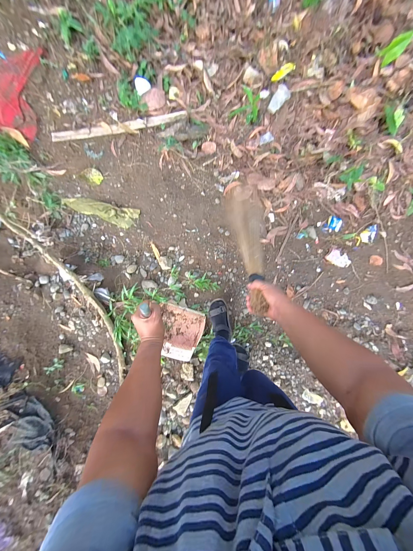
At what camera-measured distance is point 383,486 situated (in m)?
0.150

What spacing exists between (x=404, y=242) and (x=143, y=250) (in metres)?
1.446

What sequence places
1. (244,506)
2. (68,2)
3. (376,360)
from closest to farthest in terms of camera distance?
(244,506)
(376,360)
(68,2)

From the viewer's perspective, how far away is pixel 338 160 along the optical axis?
3.476 feet

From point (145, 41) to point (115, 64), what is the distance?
0.201 meters

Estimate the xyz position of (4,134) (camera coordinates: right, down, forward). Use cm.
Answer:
(-102.4, -71.7, 106.8)

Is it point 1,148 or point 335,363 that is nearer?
point 335,363

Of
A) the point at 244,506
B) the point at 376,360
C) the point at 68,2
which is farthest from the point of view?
the point at 68,2

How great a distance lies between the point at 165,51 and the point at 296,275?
142.1 centimetres

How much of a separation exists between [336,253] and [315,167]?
47.3 cm

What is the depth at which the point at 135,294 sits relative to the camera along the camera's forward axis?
116.9cm

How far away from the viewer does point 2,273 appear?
1256 millimetres

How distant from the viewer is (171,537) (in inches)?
6.29

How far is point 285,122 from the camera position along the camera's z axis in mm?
1107

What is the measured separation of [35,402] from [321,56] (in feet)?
7.701

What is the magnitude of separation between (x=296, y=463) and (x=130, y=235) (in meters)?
1.228

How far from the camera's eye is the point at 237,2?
3.806 feet

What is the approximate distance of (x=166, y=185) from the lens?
1183 millimetres

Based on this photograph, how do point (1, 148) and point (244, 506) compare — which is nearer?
point (244, 506)

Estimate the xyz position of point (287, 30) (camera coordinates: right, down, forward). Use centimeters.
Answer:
(43.1, -130.3, 112.2)

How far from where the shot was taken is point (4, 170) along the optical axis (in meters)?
1.122

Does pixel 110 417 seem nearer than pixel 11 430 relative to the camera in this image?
Yes

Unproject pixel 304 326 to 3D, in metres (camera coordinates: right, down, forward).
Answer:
(0.186, 0.096, 0.400)
